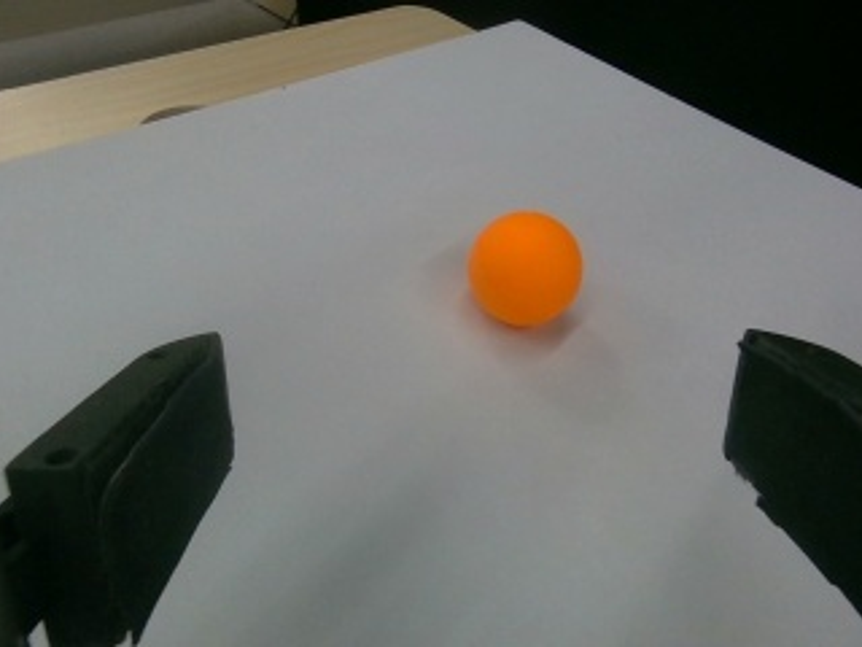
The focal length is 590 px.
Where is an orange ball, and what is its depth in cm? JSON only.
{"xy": [526, 262], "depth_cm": 19.3}
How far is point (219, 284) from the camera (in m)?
0.21
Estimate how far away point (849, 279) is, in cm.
26.5
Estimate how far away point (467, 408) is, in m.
0.19
